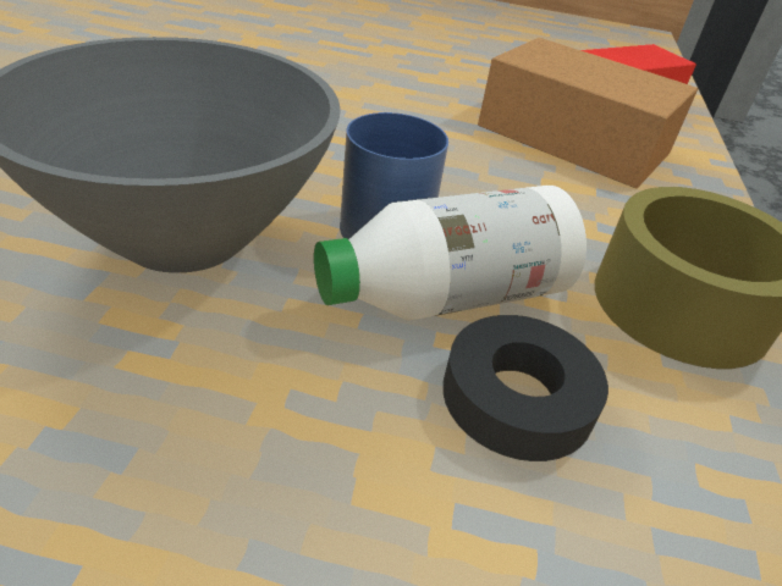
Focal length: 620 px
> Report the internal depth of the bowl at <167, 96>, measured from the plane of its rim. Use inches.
3
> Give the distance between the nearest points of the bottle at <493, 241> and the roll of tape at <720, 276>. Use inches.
1
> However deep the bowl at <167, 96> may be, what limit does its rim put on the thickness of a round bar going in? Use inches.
6
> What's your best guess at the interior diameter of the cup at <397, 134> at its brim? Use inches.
2
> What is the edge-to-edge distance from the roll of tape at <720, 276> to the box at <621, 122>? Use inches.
3
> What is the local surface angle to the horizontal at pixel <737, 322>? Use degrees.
90
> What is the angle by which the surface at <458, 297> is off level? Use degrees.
84
